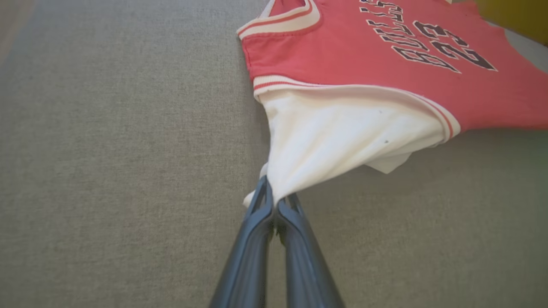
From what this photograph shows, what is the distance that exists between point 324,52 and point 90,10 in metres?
0.201

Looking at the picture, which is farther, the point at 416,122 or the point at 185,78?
the point at 185,78

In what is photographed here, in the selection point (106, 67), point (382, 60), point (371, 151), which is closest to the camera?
point (371, 151)

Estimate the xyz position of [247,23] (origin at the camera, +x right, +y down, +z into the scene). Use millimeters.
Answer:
(-25, -128, 189)

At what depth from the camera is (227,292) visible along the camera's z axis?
5.3 cm

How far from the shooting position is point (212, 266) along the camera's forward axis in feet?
0.397

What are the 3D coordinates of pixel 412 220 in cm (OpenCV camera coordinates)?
(10.7, 4.4, 16.0)

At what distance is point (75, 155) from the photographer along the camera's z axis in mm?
126

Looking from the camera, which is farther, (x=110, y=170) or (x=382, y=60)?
(x=382, y=60)

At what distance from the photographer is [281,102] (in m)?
0.126

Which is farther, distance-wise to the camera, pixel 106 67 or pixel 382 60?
pixel 382 60

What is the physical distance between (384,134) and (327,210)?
0.204ft

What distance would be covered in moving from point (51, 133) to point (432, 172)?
28.5 centimetres

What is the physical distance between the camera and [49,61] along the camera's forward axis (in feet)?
0.475

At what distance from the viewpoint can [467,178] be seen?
185 mm

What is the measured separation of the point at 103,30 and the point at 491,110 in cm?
33.6

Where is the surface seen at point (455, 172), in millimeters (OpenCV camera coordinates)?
(163, 8, 184)

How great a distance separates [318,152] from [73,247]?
143mm

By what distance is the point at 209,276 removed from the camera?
119 mm

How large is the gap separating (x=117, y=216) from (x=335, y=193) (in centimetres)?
13.9

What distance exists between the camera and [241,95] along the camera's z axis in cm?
16.0

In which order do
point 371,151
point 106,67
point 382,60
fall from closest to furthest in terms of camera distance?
point 371,151
point 106,67
point 382,60

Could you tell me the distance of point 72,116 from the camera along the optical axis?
13.3cm
